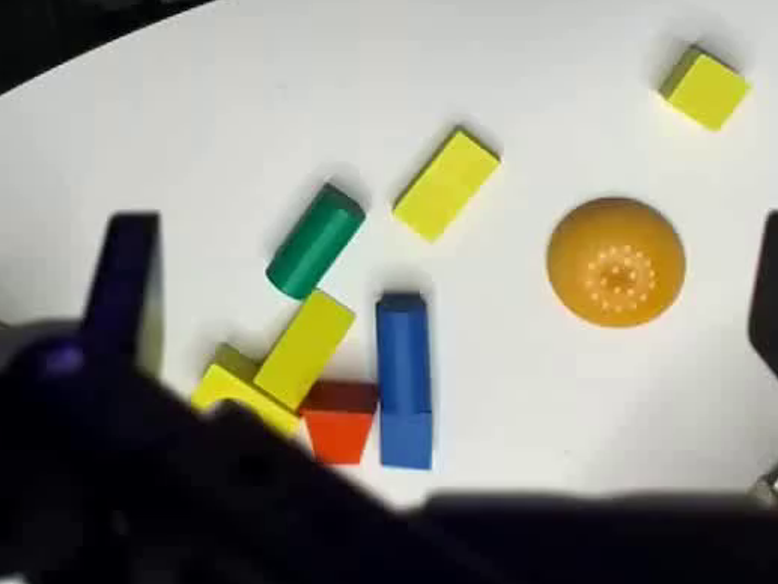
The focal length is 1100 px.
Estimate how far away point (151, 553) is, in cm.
9.5
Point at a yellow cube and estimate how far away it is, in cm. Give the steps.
Pixel: (706, 89)
Edges: (671, 66), (734, 110)
Size in the image = sqrt((734 - 671)^2 + (110 - 66)^2) = 77 px
Real size ≈ 3.7 cm
Distance = focal length * real size / size in the image = 1100 * 3.7 / 77 = 52.9 cm
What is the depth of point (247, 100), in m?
0.626
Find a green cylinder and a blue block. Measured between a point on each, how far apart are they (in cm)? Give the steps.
Green cylinder: pixel (315, 243), depth ≈ 61.3 cm
Blue block: pixel (404, 374), depth ≈ 60.8 cm
Gap in the image plane ≈ 8.7 cm
Depth gap = 61.3 - 60.8 = 0.5 cm
Straight-line distance = sqrt(gap in the image plane^2 + depth gap^2) = sqrt(8.7^2 + 0.5^2) = 8.7 cm
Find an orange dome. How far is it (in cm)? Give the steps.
Pixel: (616, 262)
Edges: (547, 263), (685, 263)
Size in the image = 685 - 547 = 138 px
Real size ≈ 7.1 cm
Distance = focal length * real size / size in the image = 1100 * 7.1 / 138 = 56.6 cm
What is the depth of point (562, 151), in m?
0.593
